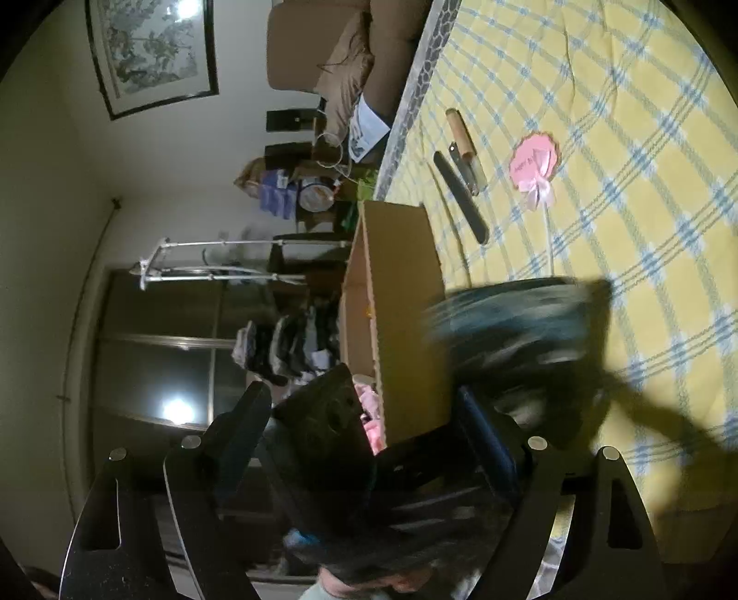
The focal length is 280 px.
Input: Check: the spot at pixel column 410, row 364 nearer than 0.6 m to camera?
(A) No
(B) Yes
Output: (B) Yes
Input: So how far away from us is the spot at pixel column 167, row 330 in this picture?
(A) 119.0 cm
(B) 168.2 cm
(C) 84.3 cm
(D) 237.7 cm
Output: (B) 168.2 cm
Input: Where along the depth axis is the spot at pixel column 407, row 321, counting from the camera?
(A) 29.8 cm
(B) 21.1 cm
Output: (A) 29.8 cm
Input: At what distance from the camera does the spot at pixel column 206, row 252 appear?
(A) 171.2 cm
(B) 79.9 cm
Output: (A) 171.2 cm
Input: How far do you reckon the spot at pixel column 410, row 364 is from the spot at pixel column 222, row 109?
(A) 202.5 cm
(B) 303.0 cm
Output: (A) 202.5 cm
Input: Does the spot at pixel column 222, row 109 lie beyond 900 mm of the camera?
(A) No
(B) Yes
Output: (B) Yes
